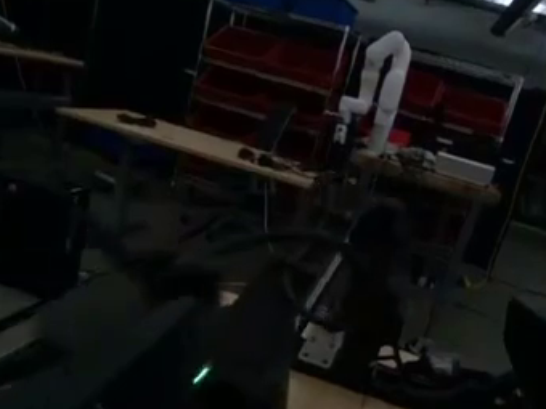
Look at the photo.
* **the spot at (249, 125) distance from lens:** 4.01 m
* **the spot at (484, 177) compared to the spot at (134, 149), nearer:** the spot at (484, 177)
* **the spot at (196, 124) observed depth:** 4.15 m
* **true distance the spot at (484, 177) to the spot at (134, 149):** 2.30 m
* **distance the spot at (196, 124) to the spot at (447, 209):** 2.04 m
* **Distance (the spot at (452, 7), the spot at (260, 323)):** 4.79 m
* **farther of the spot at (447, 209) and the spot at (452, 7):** the spot at (452, 7)
